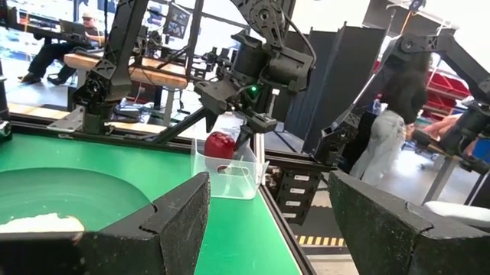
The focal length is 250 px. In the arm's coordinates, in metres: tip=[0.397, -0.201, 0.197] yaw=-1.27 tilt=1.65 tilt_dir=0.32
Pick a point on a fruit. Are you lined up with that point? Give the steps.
Fruit: at (220, 143)
Going straight down, the gripper lands: below the picture
Offset right in the picture ≈ -0.039 m
Offset up in the picture ≈ 0.391 m
Picture right, in the arm's axes = (cos(yaw), sin(yaw)) = (cos(-1.27), sin(-1.27)) = (0.296, -0.955)
Picture up, in the arm's axes = (-sin(yaw), cos(yaw)) = (0.955, 0.296)
Move = offset right × picture right + offset up × picture up = -0.039 × (0.296, -0.955) + 0.391 × (0.955, 0.296) = (0.362, 0.153) m
Target = tip + move = (0.397, -0.201) + (0.362, 0.153) = (0.759, -0.048) m
Length of the move = √(0.362² + 0.153²) = 0.393 m
Lined up (within 0.02 m)? 0.393 ≥ 0.02, so no
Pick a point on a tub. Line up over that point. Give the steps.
Tub: at (230, 177)
Going straight down, the gripper lands: below the picture
Offset right in the picture ≈ -0.005 m
Offset up in the picture ≈ 0.310 m
Picture right, in the arm's axes = (cos(yaw), sin(yaw)) = (cos(-1.27), sin(-1.27)) = (0.296, -0.955)
Picture up, in the arm's axes = (-sin(yaw), cos(yaw)) = (0.955, 0.296)
Move = offset right × picture right + offset up × picture up = -0.005 × (0.296, -0.955) + 0.310 × (0.955, 0.296) = (0.295, 0.097) m
Target = tip + move = (0.397, -0.201) + (0.295, 0.097) = (0.692, -0.104) m
Length of the move = √(0.295² + 0.097²) = 0.311 m
Lined up before moving (within 0.02 m)? 0.311 ≥ 0.02, so no
